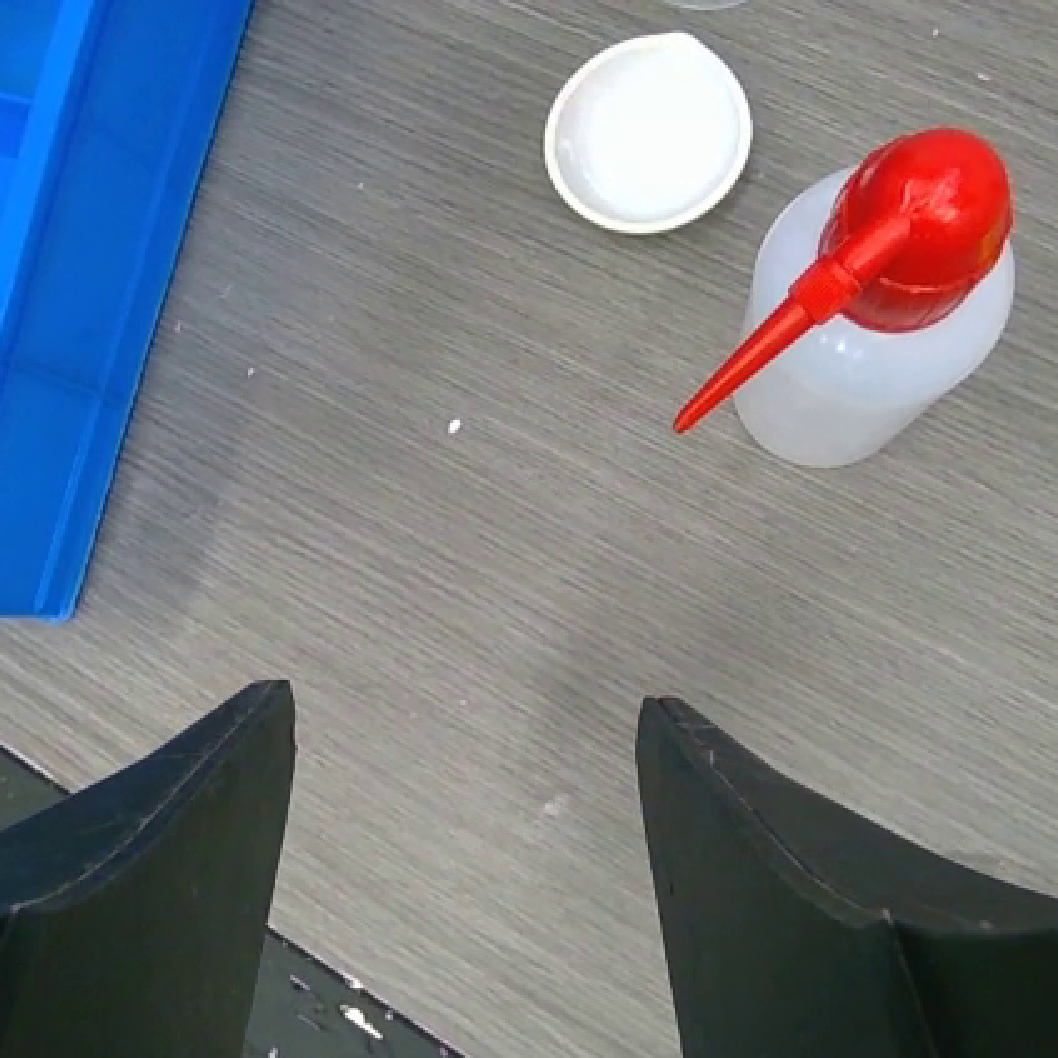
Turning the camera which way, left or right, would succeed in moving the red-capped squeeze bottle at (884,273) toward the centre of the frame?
right
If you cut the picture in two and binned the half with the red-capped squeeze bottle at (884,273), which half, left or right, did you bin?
right
